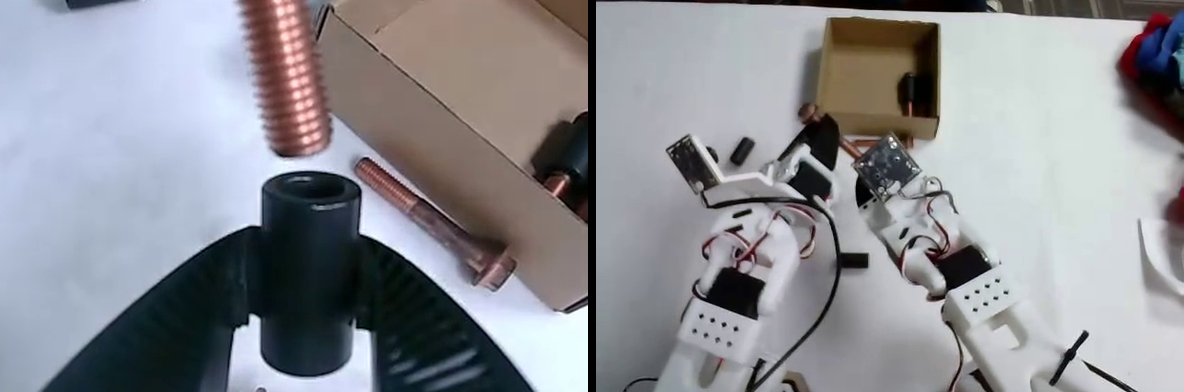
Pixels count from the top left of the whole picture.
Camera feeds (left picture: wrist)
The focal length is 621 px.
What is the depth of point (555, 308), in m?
0.26
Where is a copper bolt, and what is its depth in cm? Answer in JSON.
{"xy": [272, 35], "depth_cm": 9.3}
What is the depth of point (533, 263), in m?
0.25
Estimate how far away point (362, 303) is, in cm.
12.1
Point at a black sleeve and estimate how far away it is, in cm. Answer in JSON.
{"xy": [307, 235], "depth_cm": 11.5}
